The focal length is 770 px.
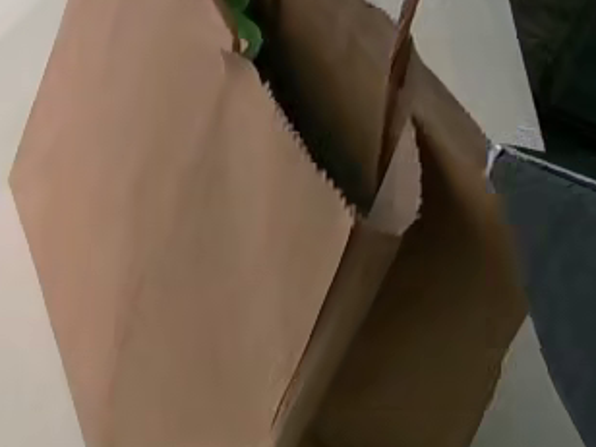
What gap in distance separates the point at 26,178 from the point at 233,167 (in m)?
0.167

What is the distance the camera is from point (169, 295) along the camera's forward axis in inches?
7.72

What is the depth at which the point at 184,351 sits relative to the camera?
0.188 m

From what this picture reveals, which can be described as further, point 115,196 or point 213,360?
point 115,196

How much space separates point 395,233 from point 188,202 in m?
0.068

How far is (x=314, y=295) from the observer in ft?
0.467

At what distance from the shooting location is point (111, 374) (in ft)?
0.746

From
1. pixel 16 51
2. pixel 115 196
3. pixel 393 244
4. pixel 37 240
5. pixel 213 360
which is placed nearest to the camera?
pixel 393 244

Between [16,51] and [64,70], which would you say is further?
[16,51]

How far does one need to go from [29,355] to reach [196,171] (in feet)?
0.394

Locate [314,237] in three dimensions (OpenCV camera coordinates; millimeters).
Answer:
(3, 2, 142)

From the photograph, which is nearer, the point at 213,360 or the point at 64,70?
the point at 213,360

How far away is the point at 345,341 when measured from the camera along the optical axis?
145mm

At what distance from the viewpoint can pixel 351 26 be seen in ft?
0.558

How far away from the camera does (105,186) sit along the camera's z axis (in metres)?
0.232

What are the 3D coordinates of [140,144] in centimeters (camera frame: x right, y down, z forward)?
(-4.4, -2.2, 21.1)

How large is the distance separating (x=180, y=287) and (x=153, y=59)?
0.064 meters

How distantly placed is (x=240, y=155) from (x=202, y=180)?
0.020m

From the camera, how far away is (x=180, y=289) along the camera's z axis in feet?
0.626

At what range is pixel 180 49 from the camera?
19.0 centimetres

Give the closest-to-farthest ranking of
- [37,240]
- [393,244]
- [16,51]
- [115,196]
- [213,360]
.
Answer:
[393,244], [213,360], [115,196], [37,240], [16,51]

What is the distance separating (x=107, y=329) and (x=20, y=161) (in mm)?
111

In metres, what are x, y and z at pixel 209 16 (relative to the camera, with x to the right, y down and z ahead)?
(-0.021, -0.049, 0.177)
